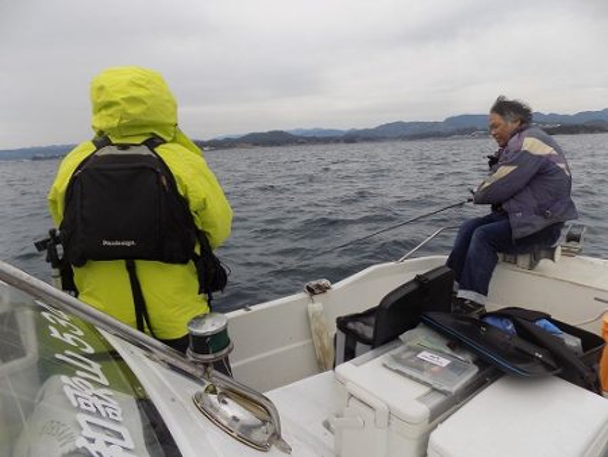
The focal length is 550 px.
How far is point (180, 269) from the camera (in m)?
1.911
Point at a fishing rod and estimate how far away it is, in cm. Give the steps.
Position in the image: (401, 225)
Opposite edges: (326, 252), (470, 199)
Size in the image = sqrt((470 - 326)**2 + (252 - 199)**2) = 153 px
Physical size ~ 98.3 cm
Distance from the camera = focal length * physical size / size in the image = 550 * 98.3 / 153 = 353.4 cm
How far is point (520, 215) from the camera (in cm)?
285.5
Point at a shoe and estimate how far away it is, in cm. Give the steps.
Position in the image: (466, 307)
Opposite edges: (451, 304), (485, 311)
Size in the image = sqrt((485 - 451)**2 + (311 - 304)**2) = 35 px
Physical size ~ 17.7 cm
Distance from the camera = focal length * physical size / size in the image = 550 * 17.7 / 35 = 278.1 cm
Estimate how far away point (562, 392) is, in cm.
159.9
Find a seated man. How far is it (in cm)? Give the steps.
Position in the image: (512, 202)
Opposite edges: (469, 313), (539, 129)
Size in the image = sqrt((539 - 469)**2 + (313 - 129)**2) = 197 px
Physical size ~ 102.4 cm
Distance from the camera = focal length * physical size / size in the image = 550 * 102.4 / 197 = 285.9 cm
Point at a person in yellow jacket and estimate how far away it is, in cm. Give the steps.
Position in the image: (203, 194)
Opposite edges: (133, 66), (165, 342)
Size in the image = sqrt((165 - 133)**2 + (342 - 66)**2) = 278 px
Physical size ~ 94.3 cm
Distance from the camera = focal length * physical size / size in the image = 550 * 94.3 / 278 = 186.6 cm
